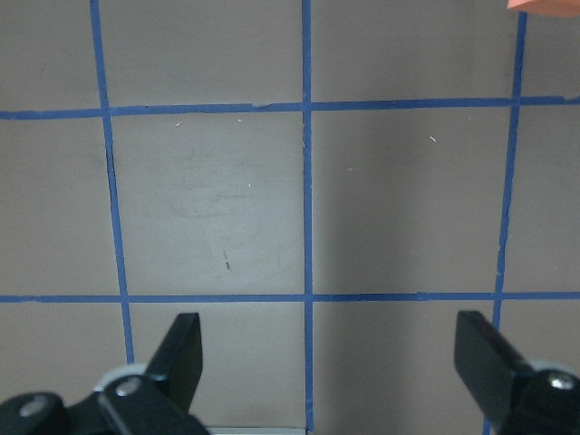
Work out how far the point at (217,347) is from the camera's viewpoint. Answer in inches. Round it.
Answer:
Roughly 22 inches from the viewpoint.
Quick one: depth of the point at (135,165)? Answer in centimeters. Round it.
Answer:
That's 52 centimeters.
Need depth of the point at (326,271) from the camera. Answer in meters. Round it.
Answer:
The depth is 0.54 meters.
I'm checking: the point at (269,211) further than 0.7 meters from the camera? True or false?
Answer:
false
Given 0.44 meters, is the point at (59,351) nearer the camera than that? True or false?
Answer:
false
